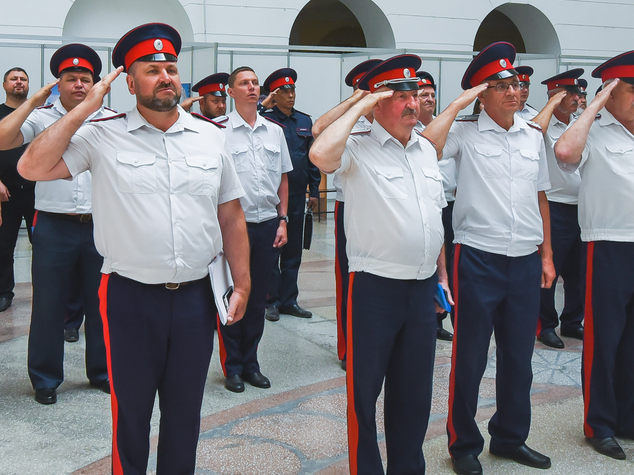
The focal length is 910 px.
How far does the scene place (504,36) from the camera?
726 inches

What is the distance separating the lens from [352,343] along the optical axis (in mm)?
3949

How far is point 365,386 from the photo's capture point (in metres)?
3.94

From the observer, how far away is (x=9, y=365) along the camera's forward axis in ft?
19.9

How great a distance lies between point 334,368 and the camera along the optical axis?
6.22 m

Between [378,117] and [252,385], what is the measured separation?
2.40 metres

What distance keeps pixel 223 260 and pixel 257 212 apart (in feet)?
8.81

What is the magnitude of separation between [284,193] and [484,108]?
2956 mm

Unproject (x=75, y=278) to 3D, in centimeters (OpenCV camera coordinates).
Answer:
(-154, 24, 583)

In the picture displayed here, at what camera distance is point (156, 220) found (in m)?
3.43

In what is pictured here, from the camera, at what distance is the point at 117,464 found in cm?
360

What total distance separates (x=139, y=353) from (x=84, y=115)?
930 mm

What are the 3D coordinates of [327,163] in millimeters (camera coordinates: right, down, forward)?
(43, -312, 3715)

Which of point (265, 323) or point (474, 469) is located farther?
point (265, 323)

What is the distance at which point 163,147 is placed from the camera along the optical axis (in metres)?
3.51

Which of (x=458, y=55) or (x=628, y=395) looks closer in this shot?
(x=628, y=395)

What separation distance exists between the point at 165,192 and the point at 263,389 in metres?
2.55

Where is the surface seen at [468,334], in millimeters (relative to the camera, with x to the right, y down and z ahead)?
(698, 434, 4332)

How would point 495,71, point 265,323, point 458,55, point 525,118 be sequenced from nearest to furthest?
point 495,71 → point 525,118 → point 265,323 → point 458,55

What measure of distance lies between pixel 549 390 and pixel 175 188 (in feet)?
10.9

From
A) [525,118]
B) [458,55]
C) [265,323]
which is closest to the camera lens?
[525,118]

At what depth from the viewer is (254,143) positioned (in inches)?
253

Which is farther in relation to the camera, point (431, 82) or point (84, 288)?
point (84, 288)
